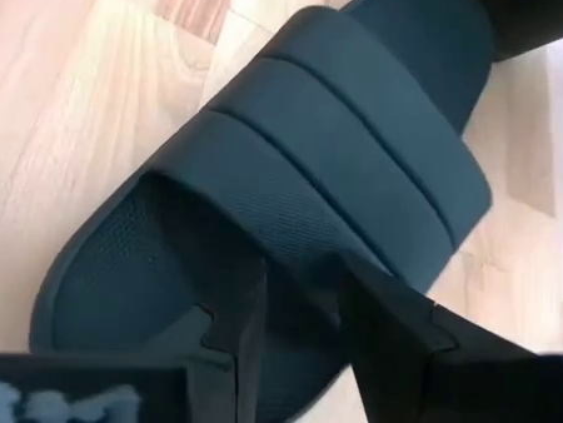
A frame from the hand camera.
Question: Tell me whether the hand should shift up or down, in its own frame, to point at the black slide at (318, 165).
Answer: up

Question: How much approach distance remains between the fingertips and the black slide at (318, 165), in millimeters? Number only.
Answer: 13

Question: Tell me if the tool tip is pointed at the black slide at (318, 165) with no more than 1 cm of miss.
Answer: No

